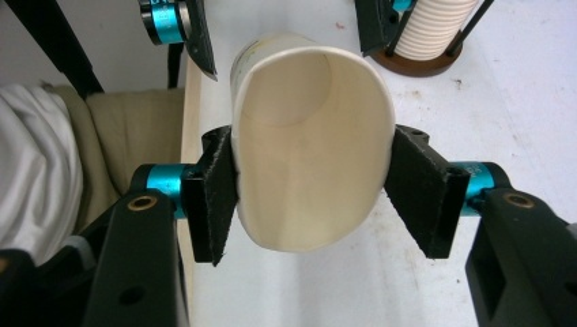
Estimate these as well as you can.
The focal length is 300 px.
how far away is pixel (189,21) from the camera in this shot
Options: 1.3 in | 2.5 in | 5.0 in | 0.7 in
5.0 in
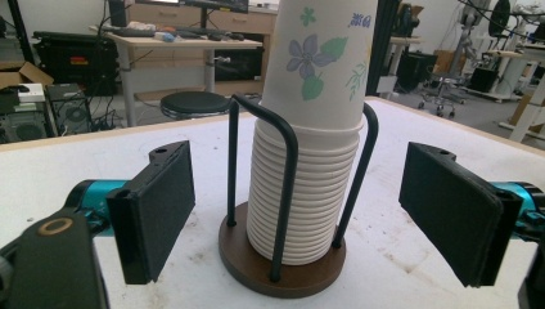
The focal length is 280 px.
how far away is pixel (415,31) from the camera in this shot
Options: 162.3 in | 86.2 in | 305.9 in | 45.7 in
162.3 in
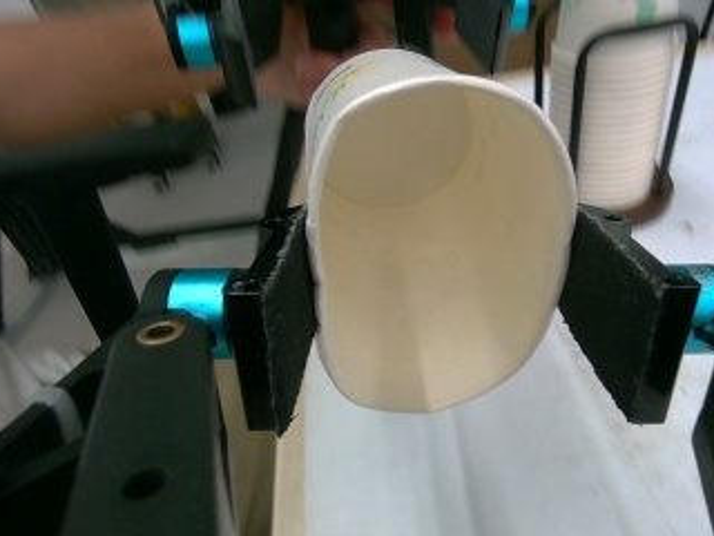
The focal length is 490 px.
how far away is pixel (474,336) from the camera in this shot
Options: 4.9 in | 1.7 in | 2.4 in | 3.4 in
4.9 in
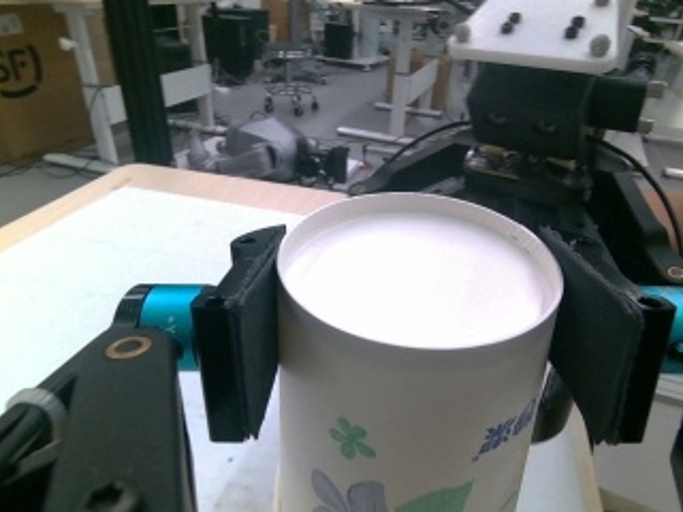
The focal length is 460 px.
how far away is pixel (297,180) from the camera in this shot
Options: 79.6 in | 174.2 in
79.6 in
